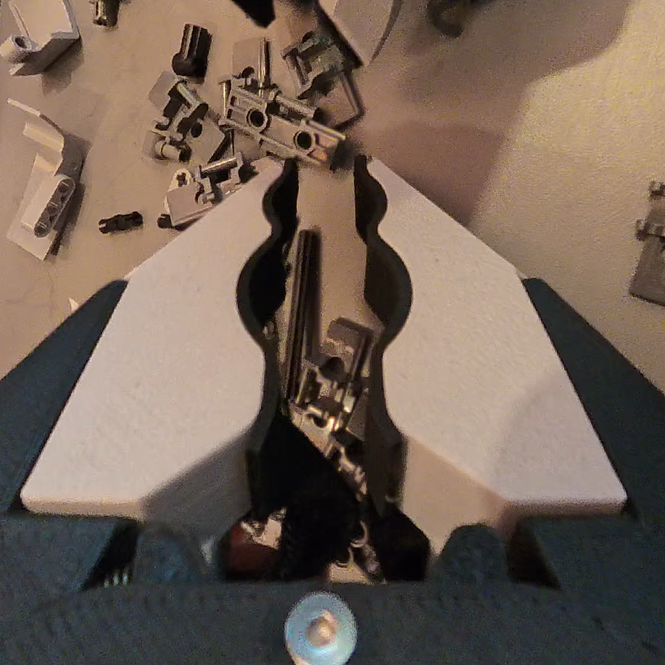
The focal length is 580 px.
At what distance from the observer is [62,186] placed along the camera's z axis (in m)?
0.20

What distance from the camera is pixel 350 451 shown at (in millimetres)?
165

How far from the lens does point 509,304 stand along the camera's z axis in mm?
90

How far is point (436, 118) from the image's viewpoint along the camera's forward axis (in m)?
0.15

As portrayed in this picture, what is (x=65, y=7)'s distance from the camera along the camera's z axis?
19.6 centimetres

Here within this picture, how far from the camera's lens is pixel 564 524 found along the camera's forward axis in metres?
0.07

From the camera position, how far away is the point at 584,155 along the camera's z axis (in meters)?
0.13

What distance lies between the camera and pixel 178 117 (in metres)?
0.18

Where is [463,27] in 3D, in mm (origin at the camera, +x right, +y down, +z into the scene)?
(34, -80, 139)

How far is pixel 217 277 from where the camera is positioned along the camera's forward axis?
0.10m
